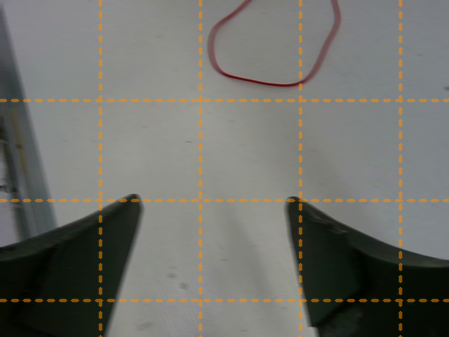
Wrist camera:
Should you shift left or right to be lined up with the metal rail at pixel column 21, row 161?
left

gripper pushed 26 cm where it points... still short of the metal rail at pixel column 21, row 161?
nope

